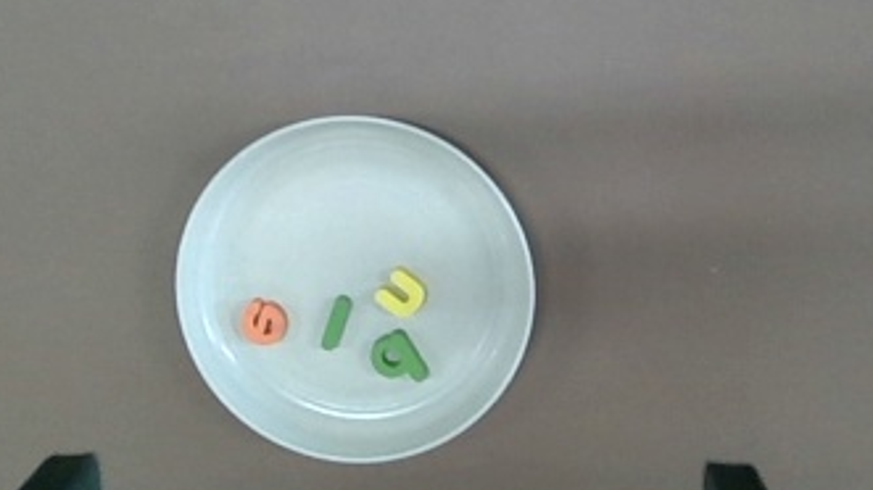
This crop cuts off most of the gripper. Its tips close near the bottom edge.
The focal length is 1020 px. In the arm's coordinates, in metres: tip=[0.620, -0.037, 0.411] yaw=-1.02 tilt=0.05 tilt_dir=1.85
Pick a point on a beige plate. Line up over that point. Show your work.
Beige plate: at (315, 201)
Going straight down, the gripper lands at: (490, 143)
Gap right in the image ≈ -0.100 m
Gap up in the image ≈ -0.033 m
Image right, in the arm's axes = (cos(yaw), sin(yaw)) = (cos(-1.02), sin(-1.02)) = (0.523, -0.852)
Image up, in the arm's axes = (-sin(yaw), cos(yaw)) = (0.852, 0.523)
Move = gap right * image right + gap up * image up = -0.100 * (0.523, -0.852) + (-0.033) * (0.852, 0.523) = (-0.080, 0.068) m
New position = tip + move = (0.620, -0.037) + (-0.080, 0.068) = (0.540, 0.031) m
Distance to move = sqrt((-0.080)^2 + 0.068^2) = 0.105 m
Lined up to begin with (within 0.02 m)? 0.105 >= 0.02, so no
